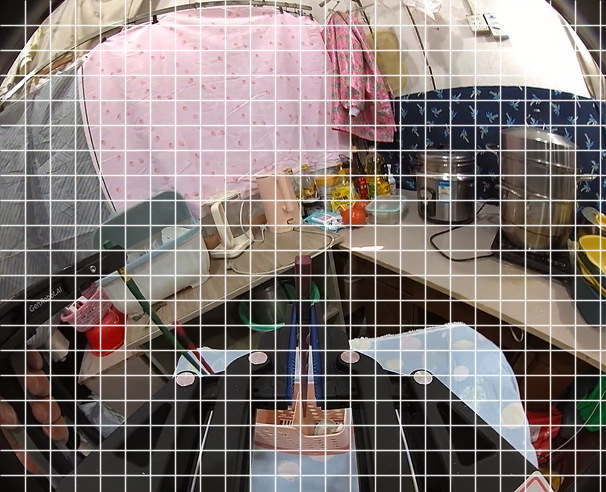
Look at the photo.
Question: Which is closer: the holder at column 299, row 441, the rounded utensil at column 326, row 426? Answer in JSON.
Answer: {"value": "holder"}

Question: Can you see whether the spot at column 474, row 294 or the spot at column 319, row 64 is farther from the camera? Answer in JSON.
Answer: {"value": "spot at column 319, row 64"}

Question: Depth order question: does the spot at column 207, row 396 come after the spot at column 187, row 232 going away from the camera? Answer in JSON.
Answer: {"value": false}

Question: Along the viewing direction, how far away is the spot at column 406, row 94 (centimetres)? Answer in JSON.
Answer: {"value_cm": 89.1}

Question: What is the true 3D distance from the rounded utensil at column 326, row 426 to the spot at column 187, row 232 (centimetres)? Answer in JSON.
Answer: {"value_cm": 60.9}

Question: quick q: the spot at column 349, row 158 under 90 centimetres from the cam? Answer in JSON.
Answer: {"value": false}

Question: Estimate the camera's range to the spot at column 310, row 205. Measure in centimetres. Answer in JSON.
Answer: {"value_cm": 107.3}

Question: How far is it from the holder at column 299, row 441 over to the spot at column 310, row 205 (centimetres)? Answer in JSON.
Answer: {"value_cm": 96.0}

